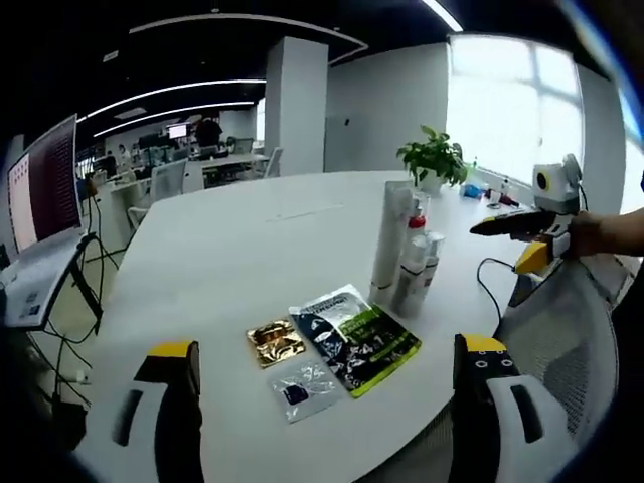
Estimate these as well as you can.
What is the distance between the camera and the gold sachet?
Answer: 24.8 cm
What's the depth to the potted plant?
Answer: 89.3 cm
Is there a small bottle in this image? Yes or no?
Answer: yes
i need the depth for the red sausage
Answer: not in frame
